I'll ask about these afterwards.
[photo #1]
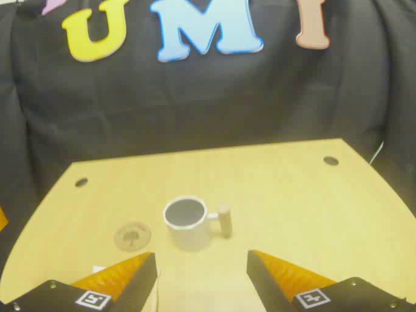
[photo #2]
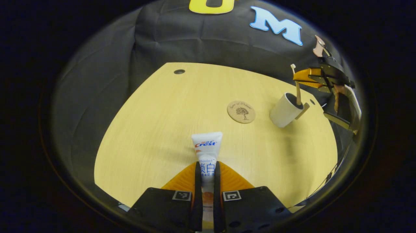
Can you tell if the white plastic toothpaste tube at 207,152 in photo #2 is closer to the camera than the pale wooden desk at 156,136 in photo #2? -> Yes.
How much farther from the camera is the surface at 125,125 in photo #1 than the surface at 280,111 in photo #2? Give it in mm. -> 467 millimeters.
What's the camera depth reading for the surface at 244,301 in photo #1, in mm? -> 235 millimeters.
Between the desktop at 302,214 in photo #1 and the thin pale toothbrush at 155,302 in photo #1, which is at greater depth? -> The desktop.
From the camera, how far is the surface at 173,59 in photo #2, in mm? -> 710 millimeters.
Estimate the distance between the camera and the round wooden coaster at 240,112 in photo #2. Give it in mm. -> 362 millimeters.
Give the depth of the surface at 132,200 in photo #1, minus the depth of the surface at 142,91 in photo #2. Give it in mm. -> 84 millimeters.
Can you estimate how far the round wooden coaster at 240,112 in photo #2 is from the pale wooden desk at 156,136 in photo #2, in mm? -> 299 millimeters.
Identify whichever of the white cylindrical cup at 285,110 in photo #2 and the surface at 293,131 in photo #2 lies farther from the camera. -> The surface at 293,131 in photo #2.
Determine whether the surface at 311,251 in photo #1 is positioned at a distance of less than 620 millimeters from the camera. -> Yes.
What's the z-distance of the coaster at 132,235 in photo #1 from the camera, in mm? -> 378 millimeters.
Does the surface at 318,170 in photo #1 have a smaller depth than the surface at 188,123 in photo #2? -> No.
